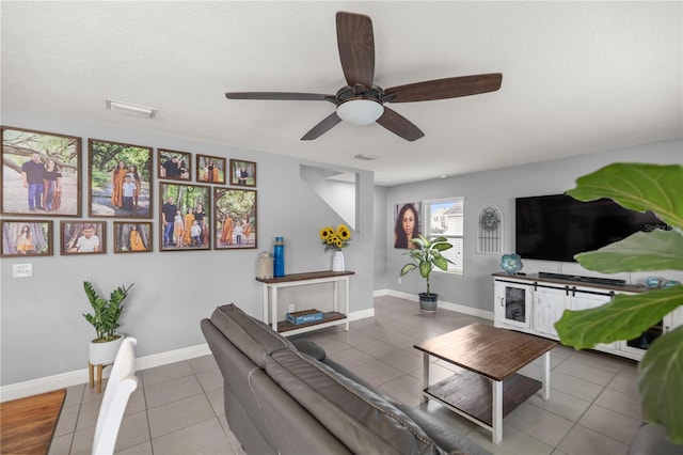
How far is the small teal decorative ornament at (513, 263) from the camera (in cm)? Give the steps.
Opposite edges: (500, 264), (523, 264)
Physical size ≈ 32.1 cm
Size in the image = 523 − 500 = 23 px
Focal length ≈ 310 px
Depth = focal length × physical size ÷ size in the image = 310 × 32.1 ÷ 23 = 432.7 cm
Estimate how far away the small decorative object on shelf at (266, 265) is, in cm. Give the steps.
Opposite edges: (264, 251), (264, 279)
Physical size ≈ 34.4 cm
Size in the image = 279 − 251 = 28 px
Depth = focal length × physical size ÷ size in the image = 310 × 34.4 ÷ 28 = 380.9 cm
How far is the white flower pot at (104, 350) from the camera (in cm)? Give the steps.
Opposite edges: (88, 343), (121, 343)
Physical size ≈ 28.1 cm
Size in the image = 121 − 88 = 33 px
Depth = focal length × physical size ÷ size in the image = 310 × 28.1 ÷ 33 = 264.0 cm
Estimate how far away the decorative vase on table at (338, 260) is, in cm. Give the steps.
Opposite edges: (338, 250), (338, 271)
Physical size ≈ 31.1 cm
Size in the image = 271 − 250 = 21 px
Depth = focal length × physical size ÷ size in the image = 310 × 31.1 ÷ 21 = 459.1 cm
